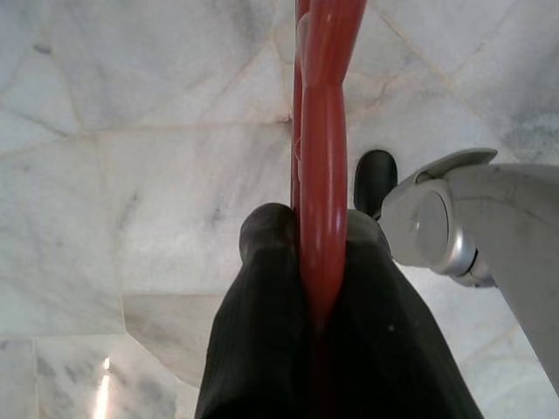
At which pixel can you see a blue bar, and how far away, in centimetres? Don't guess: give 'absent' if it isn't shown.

absent

Any marble floor in view?

Yes.

Could you estimate how far the point at (104, 217) is from the camera in centimetres? Round it.

67 centimetres.

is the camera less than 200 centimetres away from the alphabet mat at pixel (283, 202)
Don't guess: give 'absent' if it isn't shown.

absent

